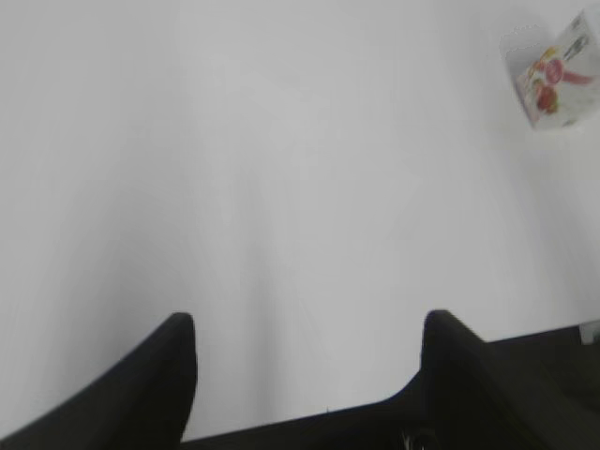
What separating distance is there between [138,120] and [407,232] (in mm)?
231

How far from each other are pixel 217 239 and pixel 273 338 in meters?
0.08

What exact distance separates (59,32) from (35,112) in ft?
0.28

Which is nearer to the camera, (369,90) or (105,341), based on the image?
(105,341)

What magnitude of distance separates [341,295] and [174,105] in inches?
8.10

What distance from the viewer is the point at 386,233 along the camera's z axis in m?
0.35

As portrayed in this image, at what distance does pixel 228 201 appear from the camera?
13.72 inches

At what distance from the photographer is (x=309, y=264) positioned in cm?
33.4

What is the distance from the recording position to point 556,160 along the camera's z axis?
39.4 cm

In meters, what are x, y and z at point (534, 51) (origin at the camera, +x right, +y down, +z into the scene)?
(0.224, -0.156, 0.449)

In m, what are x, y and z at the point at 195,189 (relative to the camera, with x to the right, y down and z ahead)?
(-0.081, -0.017, 0.349)

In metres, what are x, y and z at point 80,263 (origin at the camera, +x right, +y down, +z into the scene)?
(-0.151, 0.035, 0.315)

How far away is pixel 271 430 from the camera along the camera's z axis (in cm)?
30.3

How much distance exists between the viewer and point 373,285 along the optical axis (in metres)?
0.33

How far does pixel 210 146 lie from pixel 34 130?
0.441 feet

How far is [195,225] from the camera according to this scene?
33.7 centimetres

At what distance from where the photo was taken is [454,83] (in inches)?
16.66

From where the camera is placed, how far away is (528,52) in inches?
17.61

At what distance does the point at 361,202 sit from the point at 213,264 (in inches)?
4.88
